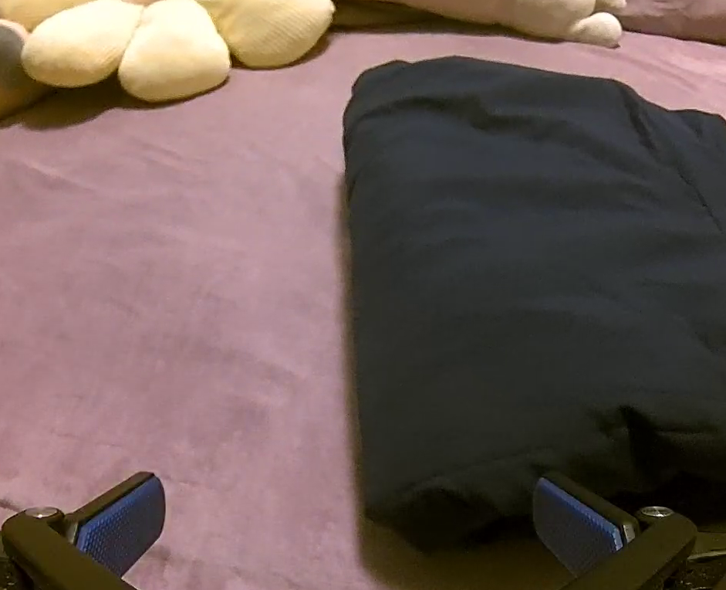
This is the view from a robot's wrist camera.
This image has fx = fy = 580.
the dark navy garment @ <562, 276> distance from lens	23.6 centimetres
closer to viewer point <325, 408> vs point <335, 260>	point <325, 408>
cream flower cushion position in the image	<167, 12>
